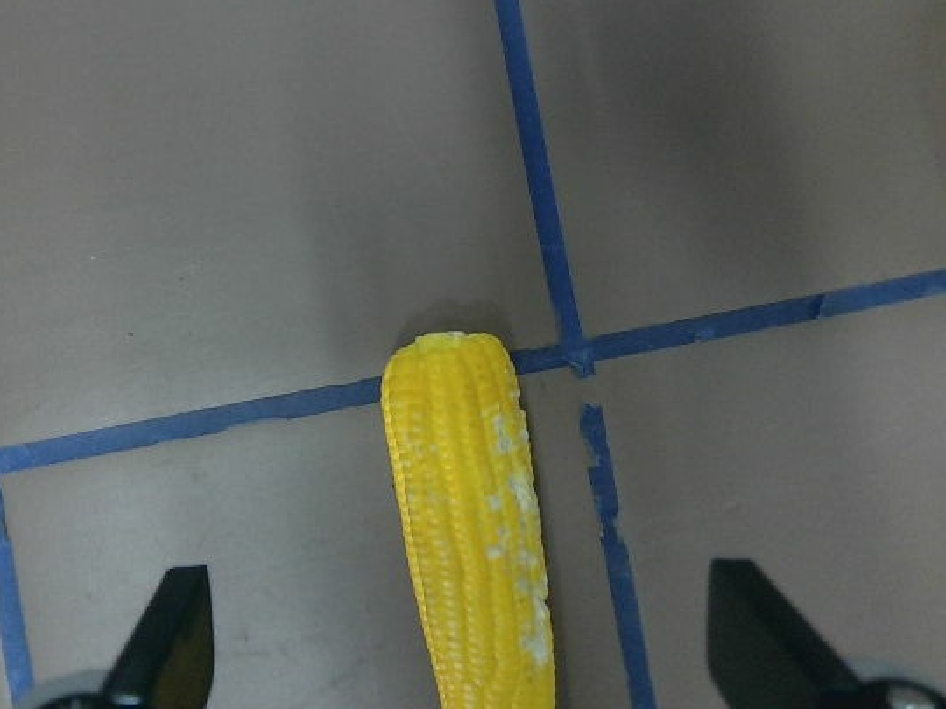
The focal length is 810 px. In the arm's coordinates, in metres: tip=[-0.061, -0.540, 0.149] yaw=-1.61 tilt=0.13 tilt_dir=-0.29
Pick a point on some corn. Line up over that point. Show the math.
Corn: pixel (458, 436)
Spot straight below the gripper: (414, 461)
Error right in the image ≈ 0.015 m
Error up in the image ≈ 0.009 m
Image right, in the arm's axes = (cos(yaw), sin(yaw)) = (cos(-1.61), sin(-1.61)) = (-0.039, -0.999)
Image up, in the arm's axes = (-sin(yaw), cos(yaw)) = (0.999, -0.039)
Move = error right × image right + error up × image up = 0.015 × (-0.039, -0.999) + 0.009 × (0.999, -0.039) = (0.008, -0.015) m
Goal = tip + move = (-0.061, -0.540) + (0.008, -0.015) = (-0.053, -0.555) m
Length of the move = √(0.008² + (-0.015)²) = 0.017 m
Lined up before moving (within 0.02 m)? 0.017 < 0.02, so yes
